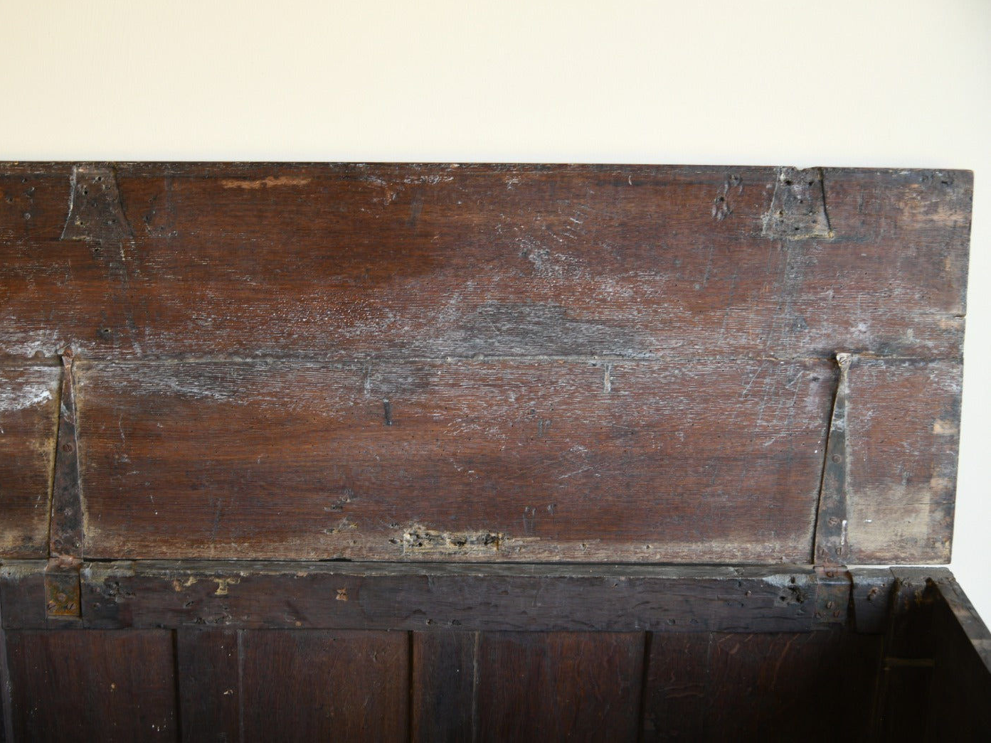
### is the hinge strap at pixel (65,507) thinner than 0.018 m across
nope

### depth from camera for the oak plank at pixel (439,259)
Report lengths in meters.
I'd say 1.073 m.

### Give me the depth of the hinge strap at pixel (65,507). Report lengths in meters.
Depth: 1.105 m.

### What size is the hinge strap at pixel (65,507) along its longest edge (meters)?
I'd guess 0.319 m.

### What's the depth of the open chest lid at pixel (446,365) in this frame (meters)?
Depth: 1.090 m.

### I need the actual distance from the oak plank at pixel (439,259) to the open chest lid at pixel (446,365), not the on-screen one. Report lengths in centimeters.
Somewhere around 12.3 cm.

